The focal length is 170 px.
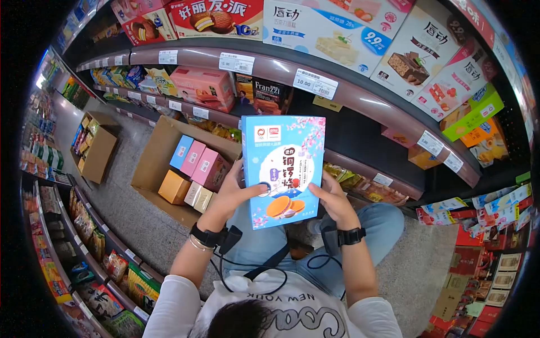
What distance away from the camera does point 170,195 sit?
0.638m

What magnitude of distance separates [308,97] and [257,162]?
0.431 m

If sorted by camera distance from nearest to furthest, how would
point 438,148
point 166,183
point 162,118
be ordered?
point 438,148 → point 162,118 → point 166,183

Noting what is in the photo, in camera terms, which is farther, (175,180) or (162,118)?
(175,180)

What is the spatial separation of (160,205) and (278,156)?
0.571 metres

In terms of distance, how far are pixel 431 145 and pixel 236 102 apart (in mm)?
611

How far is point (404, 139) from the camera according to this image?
583mm

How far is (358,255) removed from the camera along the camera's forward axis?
1.107 feet

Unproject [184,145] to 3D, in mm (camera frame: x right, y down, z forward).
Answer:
(-455, -112, 716)

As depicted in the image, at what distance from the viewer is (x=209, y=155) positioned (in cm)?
71.3

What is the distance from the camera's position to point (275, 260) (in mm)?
462

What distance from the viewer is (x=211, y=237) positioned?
312 millimetres

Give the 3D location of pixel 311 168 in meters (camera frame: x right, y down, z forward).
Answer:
(0.059, -0.002, 0.350)

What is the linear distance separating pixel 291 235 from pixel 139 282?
980 millimetres

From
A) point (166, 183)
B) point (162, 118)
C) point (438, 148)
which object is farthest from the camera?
point (166, 183)

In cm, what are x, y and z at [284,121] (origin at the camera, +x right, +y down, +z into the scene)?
(0.5, -8.4, 30.1)

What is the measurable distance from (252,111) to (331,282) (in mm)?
636

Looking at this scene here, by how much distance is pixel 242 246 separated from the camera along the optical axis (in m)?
0.456

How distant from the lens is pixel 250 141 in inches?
11.51

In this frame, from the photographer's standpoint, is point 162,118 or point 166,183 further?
point 166,183

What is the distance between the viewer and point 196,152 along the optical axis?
71.2cm

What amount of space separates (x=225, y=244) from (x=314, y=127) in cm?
30.5
